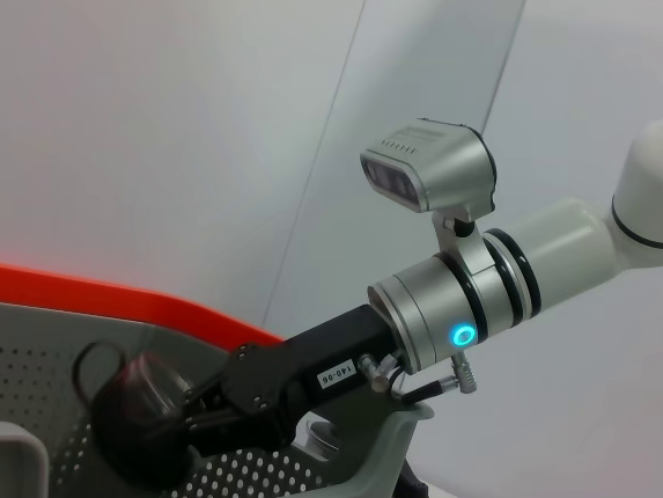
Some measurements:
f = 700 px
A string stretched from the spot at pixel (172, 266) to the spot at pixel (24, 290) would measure 13.9cm.
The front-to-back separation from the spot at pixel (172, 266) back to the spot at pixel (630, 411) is 30.3cm.
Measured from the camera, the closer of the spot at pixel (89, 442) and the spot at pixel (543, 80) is the spot at pixel (89, 442).
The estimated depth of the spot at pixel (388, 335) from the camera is 40.4cm.
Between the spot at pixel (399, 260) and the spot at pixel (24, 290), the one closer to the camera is the spot at pixel (24, 290).
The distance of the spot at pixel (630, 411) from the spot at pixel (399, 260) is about 34.3cm.
